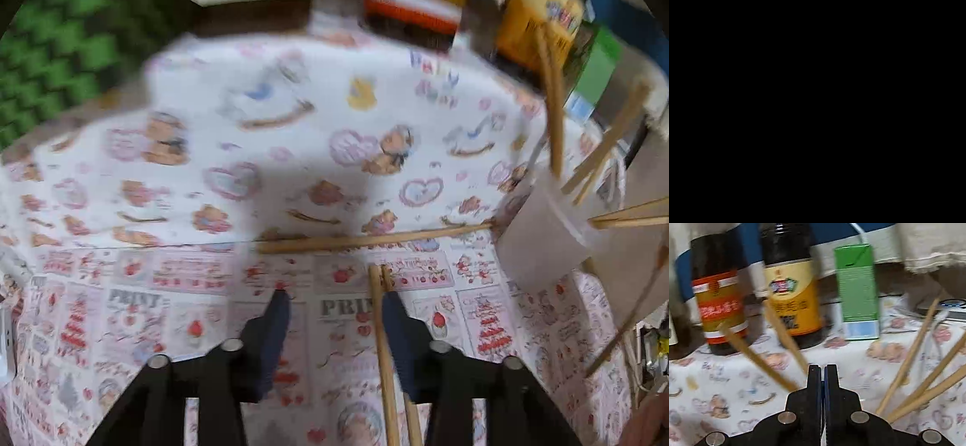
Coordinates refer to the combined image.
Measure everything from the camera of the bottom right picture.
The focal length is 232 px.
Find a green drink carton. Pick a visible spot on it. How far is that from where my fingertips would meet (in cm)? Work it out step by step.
Where the fingertips would meet: pixel (824, 374), depth ≈ 12.9 cm
Green drink carton: pixel (856, 291), depth ≈ 24.9 cm
Forward = object depth − fingertip depth = 24.9 − 12.9 = 12.0 cm
Right of the fingertips ≈ 3.7 cm
Down from the fingertips ≈ -5.8 cm
Straight-line distance = √(forward² + right² + down²) = √(12.0² + 3.7² + (-5.8)²) = 13.8 cm
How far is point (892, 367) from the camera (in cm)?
25.2
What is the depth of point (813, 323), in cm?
26.3
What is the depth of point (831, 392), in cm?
9.8
